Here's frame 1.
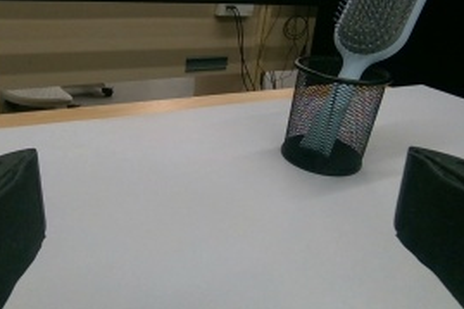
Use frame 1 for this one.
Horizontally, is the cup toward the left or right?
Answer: right
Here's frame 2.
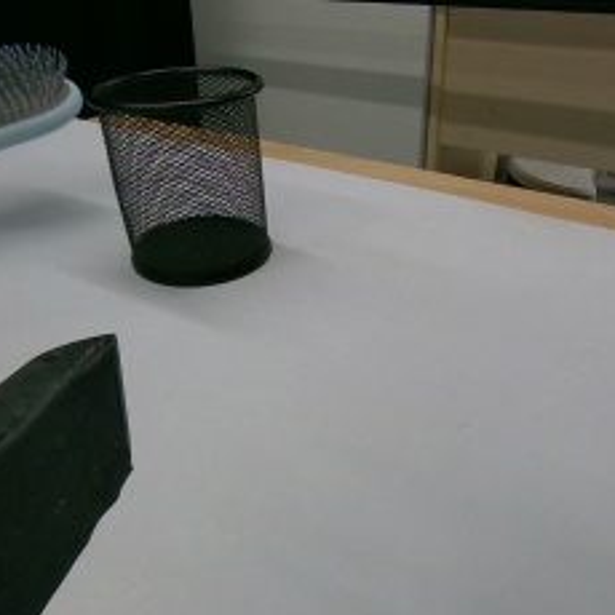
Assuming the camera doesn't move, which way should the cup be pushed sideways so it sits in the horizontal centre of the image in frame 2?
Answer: right
